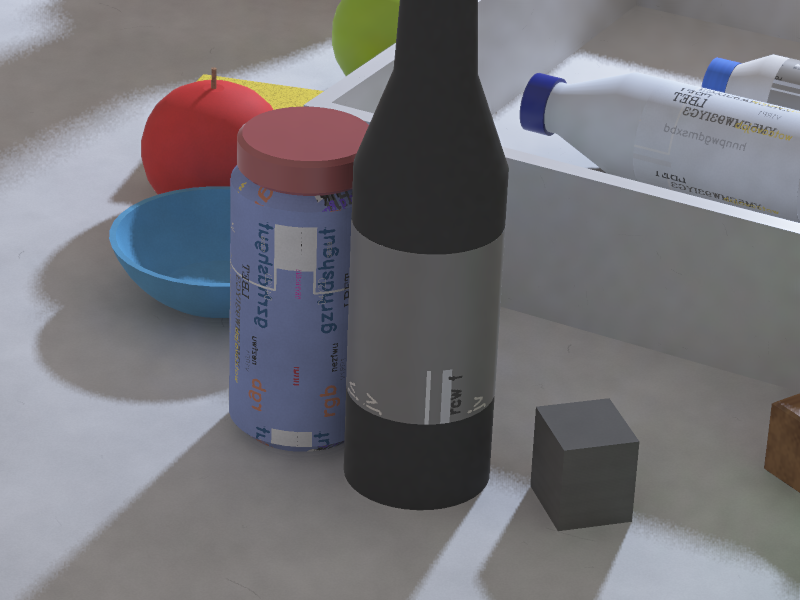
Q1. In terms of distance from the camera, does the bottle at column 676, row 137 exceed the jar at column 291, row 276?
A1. yes

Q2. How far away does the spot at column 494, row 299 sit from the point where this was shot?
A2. roughly 40.2in

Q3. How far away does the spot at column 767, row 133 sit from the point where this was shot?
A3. roughly 49.6in

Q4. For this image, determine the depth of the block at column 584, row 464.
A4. roughly 40.4in

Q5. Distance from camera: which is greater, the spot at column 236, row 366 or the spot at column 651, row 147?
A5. the spot at column 651, row 147

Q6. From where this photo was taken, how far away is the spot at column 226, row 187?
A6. roughly 48.5in

